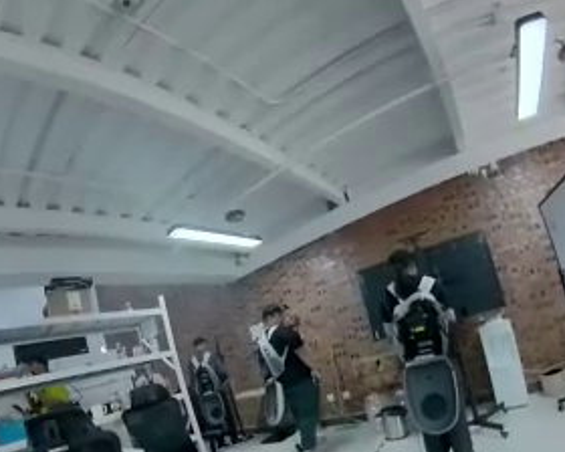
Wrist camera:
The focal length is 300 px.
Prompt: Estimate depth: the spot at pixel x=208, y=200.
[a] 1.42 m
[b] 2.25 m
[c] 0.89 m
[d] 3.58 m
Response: d

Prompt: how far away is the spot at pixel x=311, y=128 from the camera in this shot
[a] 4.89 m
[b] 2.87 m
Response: b

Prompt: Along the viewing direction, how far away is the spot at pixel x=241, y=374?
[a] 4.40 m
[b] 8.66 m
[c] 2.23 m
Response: a

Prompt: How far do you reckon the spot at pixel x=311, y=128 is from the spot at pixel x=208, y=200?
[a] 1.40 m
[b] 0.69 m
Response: a

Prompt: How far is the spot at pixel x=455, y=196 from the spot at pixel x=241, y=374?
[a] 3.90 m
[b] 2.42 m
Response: a

